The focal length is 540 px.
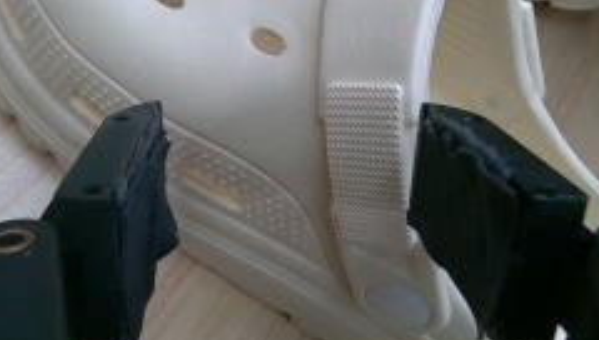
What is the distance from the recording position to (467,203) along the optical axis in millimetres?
85

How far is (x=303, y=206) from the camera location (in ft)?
0.45

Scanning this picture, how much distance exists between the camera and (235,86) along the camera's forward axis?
0.423ft

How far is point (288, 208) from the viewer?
139 mm

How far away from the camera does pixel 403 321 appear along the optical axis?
0.14 m

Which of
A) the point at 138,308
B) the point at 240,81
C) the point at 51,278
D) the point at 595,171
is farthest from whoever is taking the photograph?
the point at 595,171

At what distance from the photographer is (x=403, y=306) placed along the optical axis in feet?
0.44

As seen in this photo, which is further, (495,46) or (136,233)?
(495,46)

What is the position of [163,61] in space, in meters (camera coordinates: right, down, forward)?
(-0.034, -0.027, 0.130)

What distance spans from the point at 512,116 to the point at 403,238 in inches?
3.46

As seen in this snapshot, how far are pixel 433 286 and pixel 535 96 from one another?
8.7 centimetres

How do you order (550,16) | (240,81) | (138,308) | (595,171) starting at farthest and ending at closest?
(550,16) > (595,171) > (240,81) > (138,308)

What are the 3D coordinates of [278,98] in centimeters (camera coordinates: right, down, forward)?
(-0.5, -1.7, 12.7)

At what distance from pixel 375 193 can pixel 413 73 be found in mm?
27

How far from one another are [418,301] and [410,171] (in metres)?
0.04

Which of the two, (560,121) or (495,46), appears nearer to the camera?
(495,46)

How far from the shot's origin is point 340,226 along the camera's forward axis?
0.13 metres

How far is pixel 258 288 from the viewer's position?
169 mm

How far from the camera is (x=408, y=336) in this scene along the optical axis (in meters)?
0.15

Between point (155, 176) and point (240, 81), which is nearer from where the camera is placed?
point (155, 176)

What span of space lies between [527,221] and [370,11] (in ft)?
0.17

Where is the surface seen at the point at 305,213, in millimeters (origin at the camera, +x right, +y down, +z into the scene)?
(1, 11, 138)
